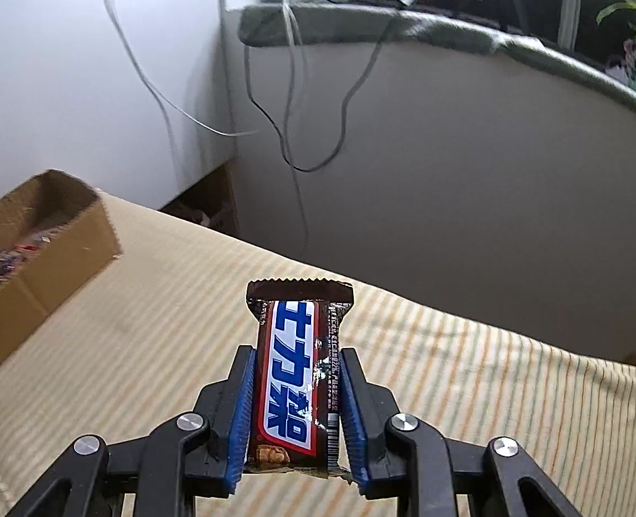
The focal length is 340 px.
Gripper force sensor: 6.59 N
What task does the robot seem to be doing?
It seems to be picking up or moving a packaged snack bar.
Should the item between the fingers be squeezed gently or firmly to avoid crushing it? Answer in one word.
Gently
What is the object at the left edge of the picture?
An open cardboard box
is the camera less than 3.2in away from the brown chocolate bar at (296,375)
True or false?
False
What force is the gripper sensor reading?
The gripper force sensor reads 6.59 N.
